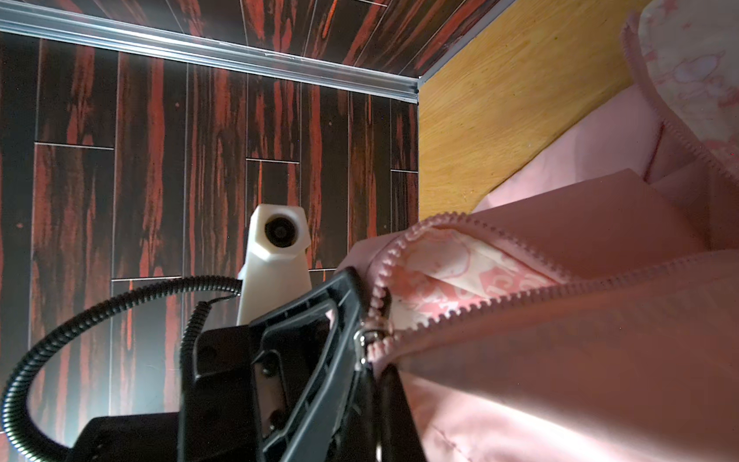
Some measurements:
whats closer to the camera the small metal zipper slider at 368,336 or the point at 29,262
Answer:
The small metal zipper slider at 368,336
What's the distance to the point at 494,146 from the camera position?
Answer:
About 17.6 inches
How far would I have to move to get from the point at 165,151 to the small metal zipper slider at 368,336 in a straight line?
Answer:
About 26.0 inches
Which one is closer up, the point at 165,151 or the point at 173,426?
Answer:
The point at 173,426
Depth-wise, the point at 597,92 or the point at 188,112: which comes first?
Answer:
The point at 597,92
Give me the depth of the point at 246,50.
Answer:
About 23.5 inches
how far the point at 173,426 from the point at 29,262
Answer:
About 25.1 inches
